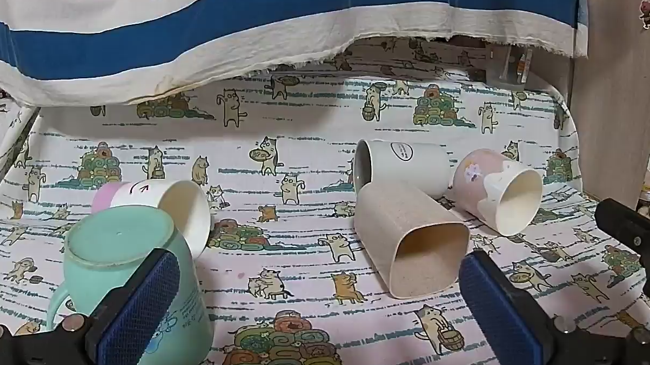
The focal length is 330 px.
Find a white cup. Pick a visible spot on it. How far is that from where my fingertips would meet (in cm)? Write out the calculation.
Where the fingertips would meet: at (316, 242), depth ≈ 13.1 cm
White cup: at (421, 166), depth ≈ 39.0 cm
Forward = object depth − fingertip depth = 39.0 − 13.1 = 25.9 cm
Right of the fingertips ≈ 12.8 cm
Down from the fingertips ≈ -2.1 cm
Total distance = √(forward² + right² + down²) = √(25.9² + 12.8² + (-2.1)²) = 29.0 cm
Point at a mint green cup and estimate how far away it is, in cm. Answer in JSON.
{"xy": [106, 247], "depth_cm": 14.9}
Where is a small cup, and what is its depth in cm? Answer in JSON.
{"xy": [496, 188], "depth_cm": 31.5}
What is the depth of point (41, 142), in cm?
36.3
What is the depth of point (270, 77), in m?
0.435
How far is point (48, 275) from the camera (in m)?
0.225
